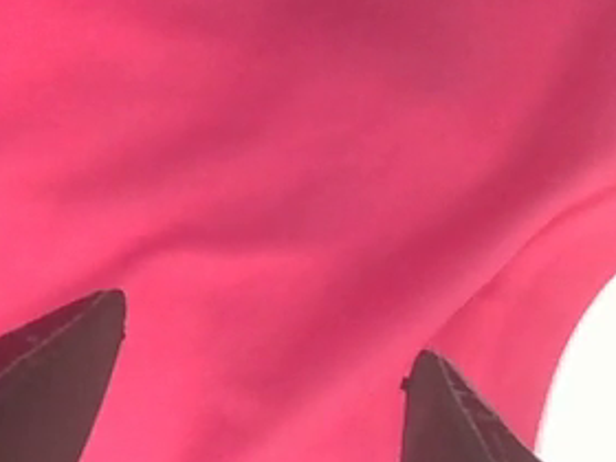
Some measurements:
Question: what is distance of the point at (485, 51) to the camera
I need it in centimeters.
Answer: The camera is separated from the point at (485, 51) by 21.3cm.

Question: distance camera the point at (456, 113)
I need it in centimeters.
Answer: The camera sees the point at (456, 113) at a depth of 22.0cm.

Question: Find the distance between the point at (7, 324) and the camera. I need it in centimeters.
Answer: The point at (7, 324) has a depth from the camera of 25.0cm.

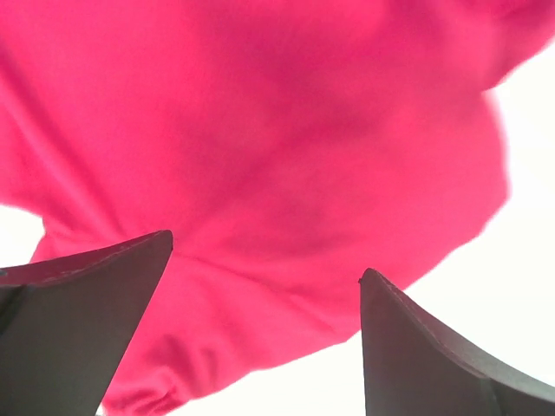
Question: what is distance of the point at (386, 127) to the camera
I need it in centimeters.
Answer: The camera is separated from the point at (386, 127) by 20.1cm.

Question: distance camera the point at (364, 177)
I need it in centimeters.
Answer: The camera sees the point at (364, 177) at a depth of 20.8cm.

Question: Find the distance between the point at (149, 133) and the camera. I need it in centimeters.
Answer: The point at (149, 133) has a depth from the camera of 19.5cm.

